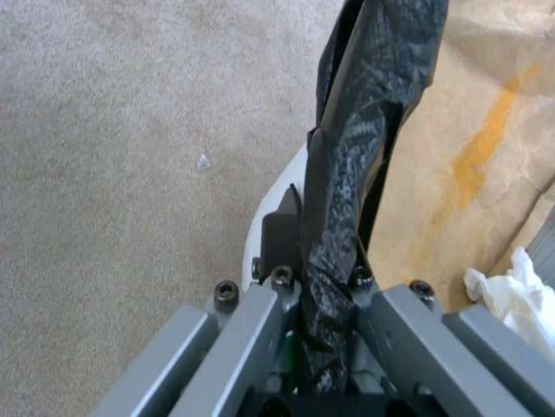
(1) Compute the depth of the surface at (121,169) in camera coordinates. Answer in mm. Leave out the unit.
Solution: 399
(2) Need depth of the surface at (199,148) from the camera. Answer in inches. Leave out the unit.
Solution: 18
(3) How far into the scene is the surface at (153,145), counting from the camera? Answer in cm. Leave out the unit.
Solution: 43
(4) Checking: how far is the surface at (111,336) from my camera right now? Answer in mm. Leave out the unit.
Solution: 342
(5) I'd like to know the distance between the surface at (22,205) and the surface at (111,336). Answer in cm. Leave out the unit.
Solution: 16
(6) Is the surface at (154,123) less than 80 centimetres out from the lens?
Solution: yes
